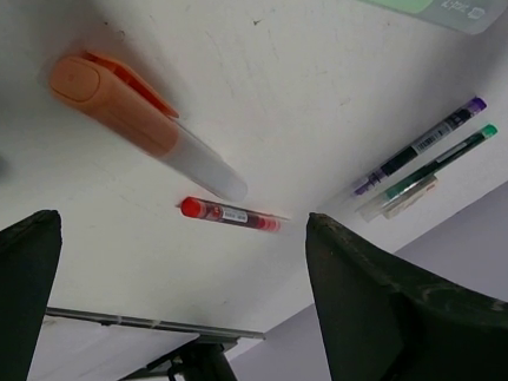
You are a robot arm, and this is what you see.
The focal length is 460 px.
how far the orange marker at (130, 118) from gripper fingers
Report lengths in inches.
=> I estimate 1.5 in.
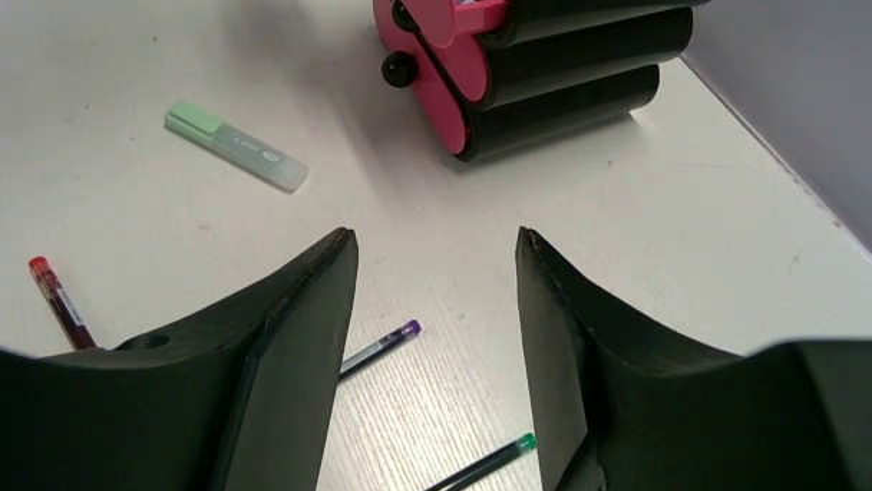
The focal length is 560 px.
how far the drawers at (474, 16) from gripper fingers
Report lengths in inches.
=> I estimate 8.4 in.
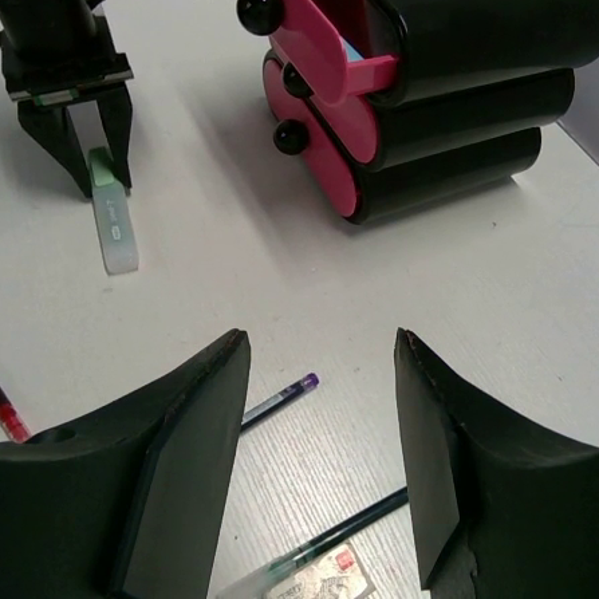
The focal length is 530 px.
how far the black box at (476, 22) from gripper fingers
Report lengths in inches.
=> I estimate 10.7 in.
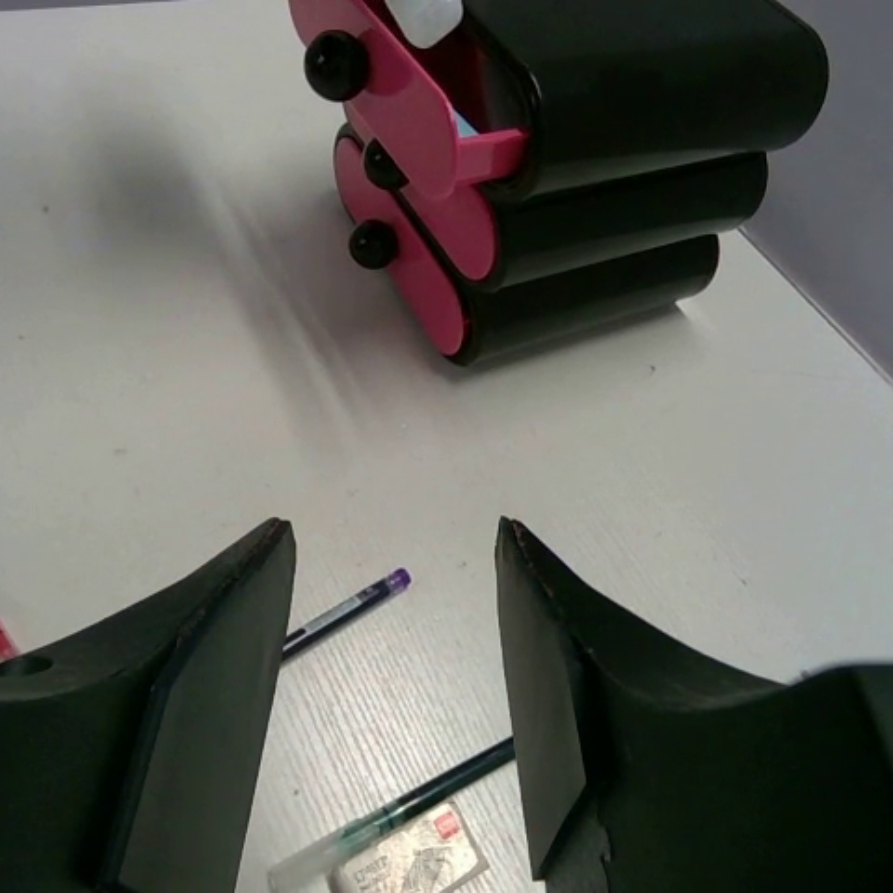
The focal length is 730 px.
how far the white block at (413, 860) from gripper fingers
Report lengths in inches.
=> I estimate 7.8 in.
